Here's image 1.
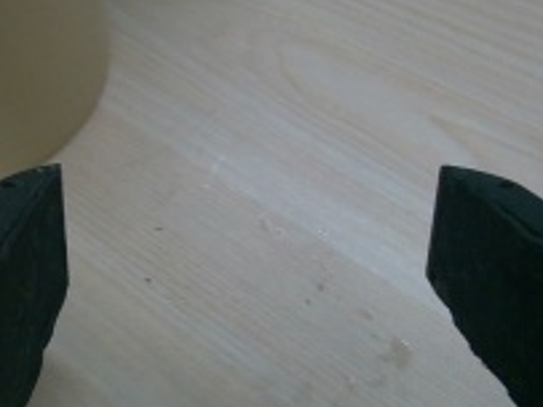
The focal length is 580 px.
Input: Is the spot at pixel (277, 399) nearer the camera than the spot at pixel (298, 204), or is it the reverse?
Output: the spot at pixel (277, 399)
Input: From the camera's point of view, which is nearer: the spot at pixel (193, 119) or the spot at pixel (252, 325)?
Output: the spot at pixel (252, 325)
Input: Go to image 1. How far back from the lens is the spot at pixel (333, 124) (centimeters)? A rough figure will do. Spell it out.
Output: twenty-three centimetres
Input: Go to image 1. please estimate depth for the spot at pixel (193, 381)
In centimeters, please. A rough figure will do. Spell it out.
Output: eighteen centimetres
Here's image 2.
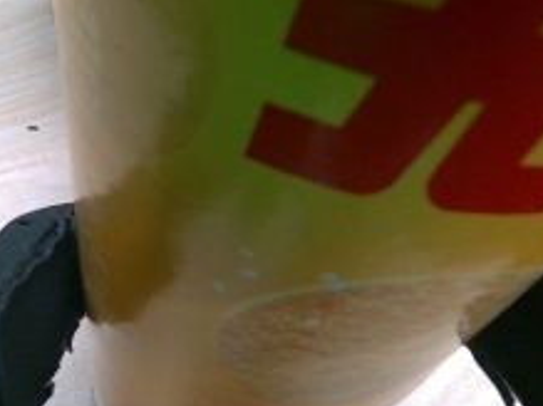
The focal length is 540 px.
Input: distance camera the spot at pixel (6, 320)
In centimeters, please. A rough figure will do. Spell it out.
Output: seven centimetres
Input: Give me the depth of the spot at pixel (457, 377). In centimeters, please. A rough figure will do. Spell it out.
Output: eighteen centimetres
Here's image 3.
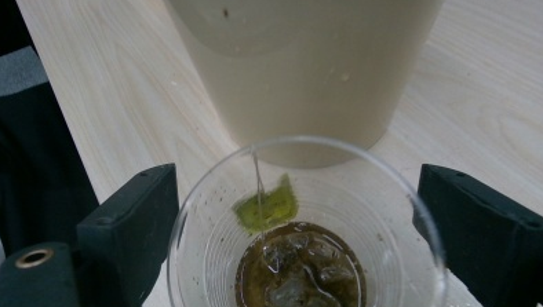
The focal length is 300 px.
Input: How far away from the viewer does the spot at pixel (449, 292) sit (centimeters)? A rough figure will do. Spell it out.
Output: fifteen centimetres
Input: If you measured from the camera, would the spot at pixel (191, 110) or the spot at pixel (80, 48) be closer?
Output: the spot at pixel (191, 110)
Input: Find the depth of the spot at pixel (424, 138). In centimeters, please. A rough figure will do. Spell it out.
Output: twenty-one centimetres
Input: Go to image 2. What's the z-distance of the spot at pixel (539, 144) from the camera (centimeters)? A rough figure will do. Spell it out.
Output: four centimetres
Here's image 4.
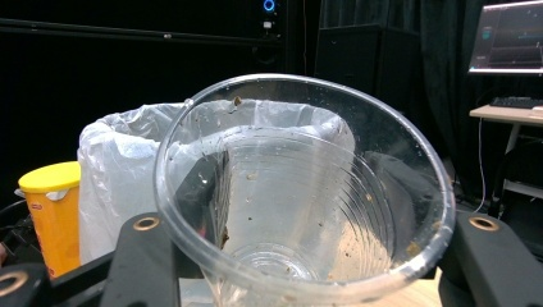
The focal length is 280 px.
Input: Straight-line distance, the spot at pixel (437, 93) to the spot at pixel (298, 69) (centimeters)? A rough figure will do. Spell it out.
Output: one hundred two centimetres
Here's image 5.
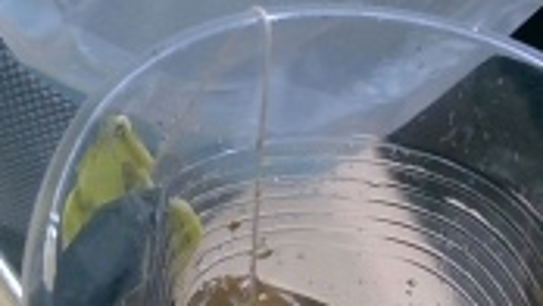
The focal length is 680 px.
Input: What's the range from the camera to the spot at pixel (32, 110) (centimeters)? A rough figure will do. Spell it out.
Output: twenty-four centimetres
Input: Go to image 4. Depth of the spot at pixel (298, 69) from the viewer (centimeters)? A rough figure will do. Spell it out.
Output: one hundred sixty-eight centimetres
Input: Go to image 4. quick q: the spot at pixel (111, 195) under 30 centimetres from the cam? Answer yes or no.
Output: yes
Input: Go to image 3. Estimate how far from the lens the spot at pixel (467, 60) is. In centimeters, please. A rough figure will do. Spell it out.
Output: twenty-five centimetres
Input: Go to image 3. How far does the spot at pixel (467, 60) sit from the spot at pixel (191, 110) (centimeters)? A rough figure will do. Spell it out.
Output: twenty-three centimetres
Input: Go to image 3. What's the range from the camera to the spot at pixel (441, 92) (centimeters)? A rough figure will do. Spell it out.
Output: twenty-three centimetres
